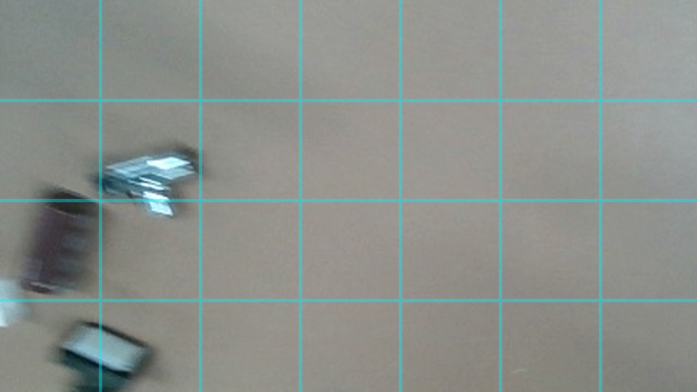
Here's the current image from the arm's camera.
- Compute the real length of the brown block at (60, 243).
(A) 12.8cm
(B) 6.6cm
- B
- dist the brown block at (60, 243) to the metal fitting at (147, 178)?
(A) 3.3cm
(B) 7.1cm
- B
